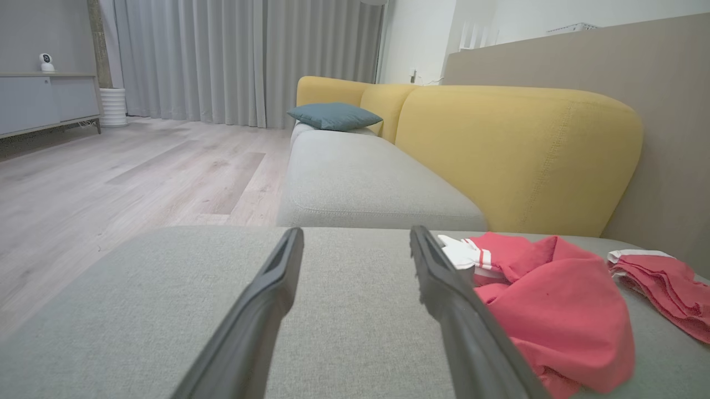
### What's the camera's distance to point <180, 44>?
305.8 centimetres.

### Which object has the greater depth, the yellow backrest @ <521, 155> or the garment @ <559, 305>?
The yellow backrest.

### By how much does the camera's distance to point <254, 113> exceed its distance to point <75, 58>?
117.6 centimetres.

